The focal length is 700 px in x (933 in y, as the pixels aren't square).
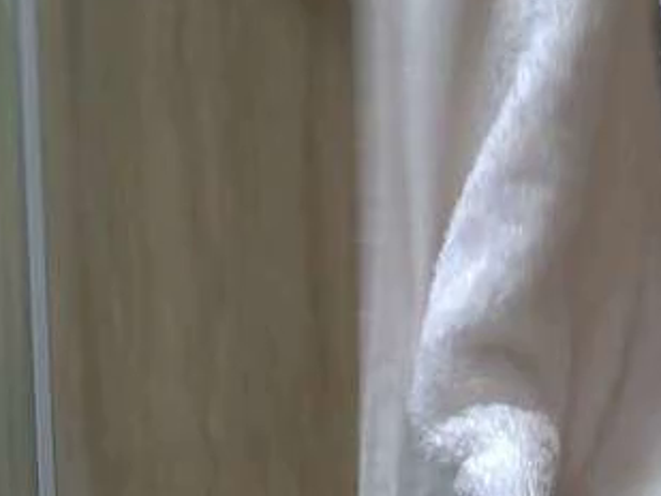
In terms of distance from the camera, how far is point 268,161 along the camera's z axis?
778mm

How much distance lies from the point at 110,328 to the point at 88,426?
72 millimetres

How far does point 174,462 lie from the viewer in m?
0.71

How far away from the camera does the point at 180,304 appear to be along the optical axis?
0.75m

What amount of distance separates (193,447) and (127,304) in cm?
12.2

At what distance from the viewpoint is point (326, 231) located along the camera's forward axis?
80.9 centimetres

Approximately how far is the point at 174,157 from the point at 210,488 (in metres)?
0.25

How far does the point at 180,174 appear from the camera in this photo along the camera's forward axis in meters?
0.74

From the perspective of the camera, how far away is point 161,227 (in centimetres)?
73.8

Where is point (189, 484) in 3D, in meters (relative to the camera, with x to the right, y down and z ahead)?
(-0.134, 0.174, 0.719)

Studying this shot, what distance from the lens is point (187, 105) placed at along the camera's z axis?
2.403 feet

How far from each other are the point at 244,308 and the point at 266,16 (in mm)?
226

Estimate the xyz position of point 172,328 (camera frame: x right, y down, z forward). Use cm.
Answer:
(-15.3, 6.1, 74.3)

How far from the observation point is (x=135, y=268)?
0.73 metres

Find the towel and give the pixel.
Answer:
[514, 270]
